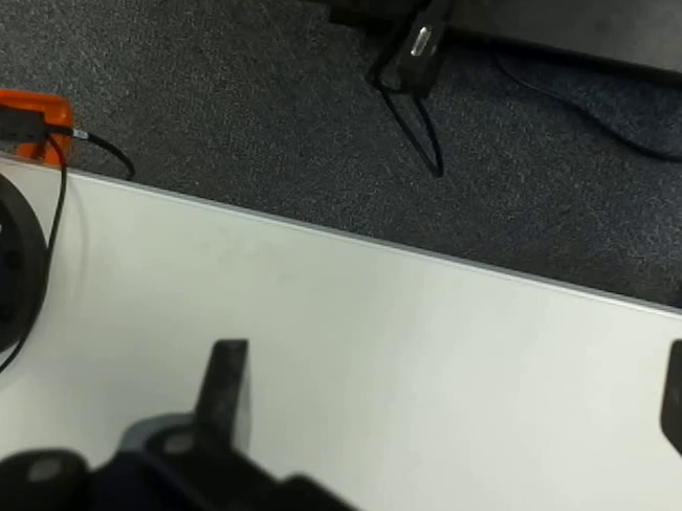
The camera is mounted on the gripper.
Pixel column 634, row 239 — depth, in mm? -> 1285 mm, roughly.
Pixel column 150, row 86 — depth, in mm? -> 1366 mm, roughly.
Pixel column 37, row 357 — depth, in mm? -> 577 mm, roughly.
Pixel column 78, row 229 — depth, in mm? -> 559 mm, roughly.
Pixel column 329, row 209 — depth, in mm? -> 1351 mm, roughly.
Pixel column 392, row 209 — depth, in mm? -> 1335 mm, roughly.
